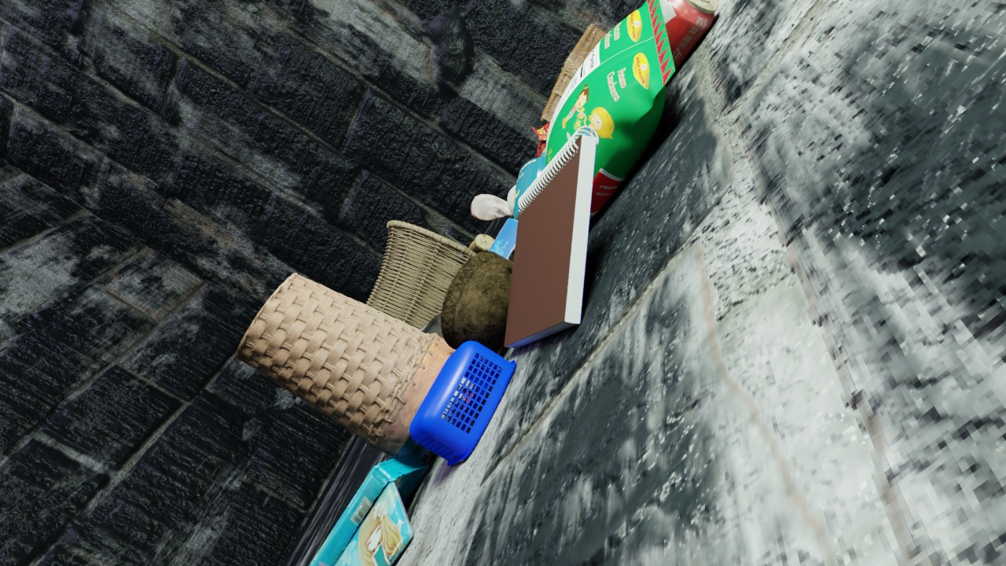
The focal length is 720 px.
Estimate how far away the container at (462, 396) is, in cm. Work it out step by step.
Edge pixels: (491, 349), (432, 453)
Physical span: about 12.1 cm
Span in pixels = sqrt((491 - 432)^2 + (453 - 349)^2) = 120 px
Depth = focal length * physical span / span in pixels = 720 * 12.1 / 120 = 72.6 cm
